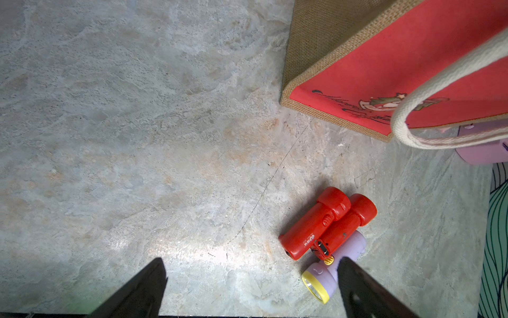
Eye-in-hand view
[request] Q: how far are the fingertips from the red flashlight at (332, 206)?
[reply] Estimated at 0.216 metres.
